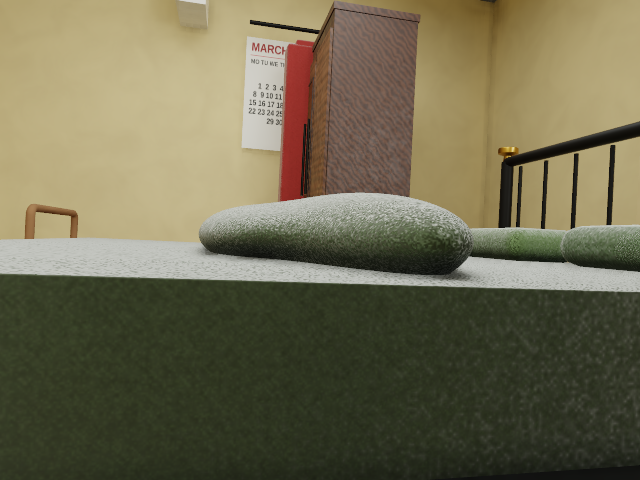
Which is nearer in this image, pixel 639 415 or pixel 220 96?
pixel 639 415

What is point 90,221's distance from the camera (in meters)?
3.63

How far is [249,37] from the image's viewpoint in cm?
384.3

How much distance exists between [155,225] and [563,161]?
3241mm

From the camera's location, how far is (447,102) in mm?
4272

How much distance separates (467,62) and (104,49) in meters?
3.23

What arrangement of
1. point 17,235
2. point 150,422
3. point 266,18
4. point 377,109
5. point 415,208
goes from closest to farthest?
point 150,422 < point 415,208 < point 377,109 < point 17,235 < point 266,18

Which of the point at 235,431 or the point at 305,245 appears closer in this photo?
the point at 235,431

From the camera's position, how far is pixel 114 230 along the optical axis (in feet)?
12.04

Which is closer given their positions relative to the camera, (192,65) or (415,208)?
(415,208)

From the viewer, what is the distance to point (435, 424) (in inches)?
20.11

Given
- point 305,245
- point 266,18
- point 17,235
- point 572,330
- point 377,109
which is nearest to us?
point 572,330

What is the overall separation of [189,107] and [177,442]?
3.71 meters

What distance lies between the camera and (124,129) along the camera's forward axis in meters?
3.68

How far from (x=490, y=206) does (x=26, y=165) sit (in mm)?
3993

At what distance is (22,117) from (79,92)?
467 millimetres

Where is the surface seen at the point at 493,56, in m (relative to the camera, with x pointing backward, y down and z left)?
(-4.328, -1.766, -1.670)

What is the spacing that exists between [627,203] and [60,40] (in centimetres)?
427.2

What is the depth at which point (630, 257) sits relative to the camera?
1.20 meters

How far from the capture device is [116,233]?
12.050ft

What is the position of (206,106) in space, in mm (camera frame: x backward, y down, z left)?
(-3809, -1131, 961)

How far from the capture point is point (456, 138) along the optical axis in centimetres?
429.6

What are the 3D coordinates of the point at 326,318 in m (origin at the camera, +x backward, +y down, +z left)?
(-0.483, 0.084, -0.007)
